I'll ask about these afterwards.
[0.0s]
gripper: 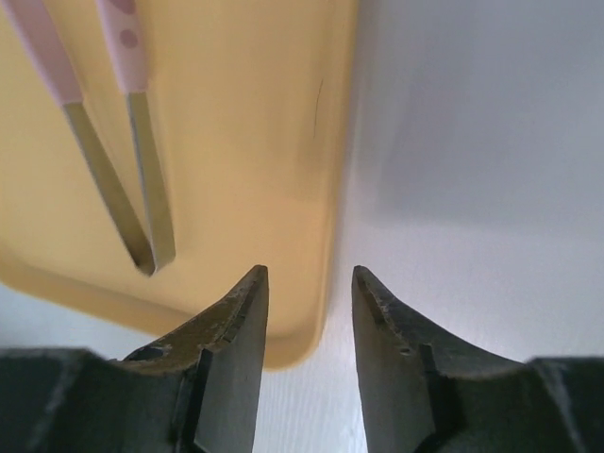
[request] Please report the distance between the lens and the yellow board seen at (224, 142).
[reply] The yellow board seen at (224, 142) sits about 172 mm away.
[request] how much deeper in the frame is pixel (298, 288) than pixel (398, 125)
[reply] Pixel (298, 288) is farther by 38 mm.
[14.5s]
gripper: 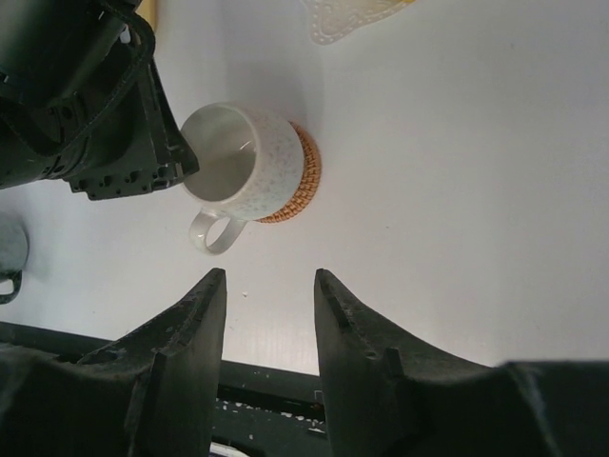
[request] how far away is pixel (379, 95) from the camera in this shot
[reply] Roughly 357 mm.
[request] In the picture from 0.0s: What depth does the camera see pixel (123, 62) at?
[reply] Close to 161 mm.
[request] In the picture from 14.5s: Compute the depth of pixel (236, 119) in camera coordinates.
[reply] Depth: 316 mm.
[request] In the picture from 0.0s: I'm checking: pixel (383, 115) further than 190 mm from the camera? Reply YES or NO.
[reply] NO
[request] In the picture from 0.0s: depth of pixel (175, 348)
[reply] I'd say 75 mm.
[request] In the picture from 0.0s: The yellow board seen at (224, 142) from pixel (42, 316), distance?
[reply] About 186 mm apart.
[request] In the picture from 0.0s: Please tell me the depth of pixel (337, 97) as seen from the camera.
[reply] That's 149 mm.
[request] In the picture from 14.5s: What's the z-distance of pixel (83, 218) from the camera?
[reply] Approximately 484 mm.
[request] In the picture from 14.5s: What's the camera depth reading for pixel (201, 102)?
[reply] Estimated at 420 mm.
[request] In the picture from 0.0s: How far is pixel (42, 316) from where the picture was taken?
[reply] That's 263 mm.
